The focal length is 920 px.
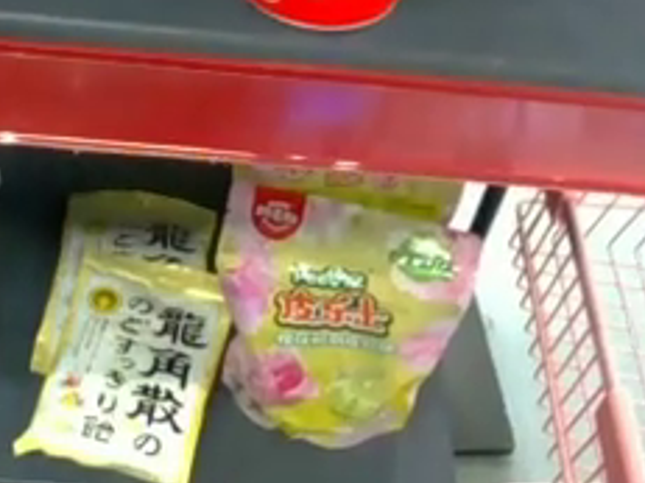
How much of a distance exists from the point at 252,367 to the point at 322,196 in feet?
0.470

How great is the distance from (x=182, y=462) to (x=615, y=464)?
0.306 meters

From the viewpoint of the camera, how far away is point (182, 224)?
0.801 meters

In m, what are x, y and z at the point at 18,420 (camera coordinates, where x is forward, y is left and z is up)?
(0.669, 0.234, -0.136)

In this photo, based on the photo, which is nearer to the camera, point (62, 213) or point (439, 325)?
point (439, 325)

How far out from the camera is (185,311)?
2.402 feet

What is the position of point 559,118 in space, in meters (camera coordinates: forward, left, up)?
(0.370, -0.090, 0.048)

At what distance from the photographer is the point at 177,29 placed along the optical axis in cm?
34.3

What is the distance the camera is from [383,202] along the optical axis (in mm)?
617

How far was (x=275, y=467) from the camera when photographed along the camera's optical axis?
683mm

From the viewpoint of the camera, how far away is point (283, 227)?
0.613 m

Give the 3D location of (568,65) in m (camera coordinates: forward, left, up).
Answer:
(0.367, -0.092, 0.068)

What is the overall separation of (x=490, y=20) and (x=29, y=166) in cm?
52.7

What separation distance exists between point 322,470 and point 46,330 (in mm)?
245

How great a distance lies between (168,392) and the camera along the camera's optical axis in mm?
686

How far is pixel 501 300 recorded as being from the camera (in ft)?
4.898

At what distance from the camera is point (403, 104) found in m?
0.359

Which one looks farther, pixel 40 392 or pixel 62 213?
pixel 62 213

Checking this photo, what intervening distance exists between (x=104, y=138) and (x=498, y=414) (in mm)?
1114

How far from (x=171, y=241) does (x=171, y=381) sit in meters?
0.143
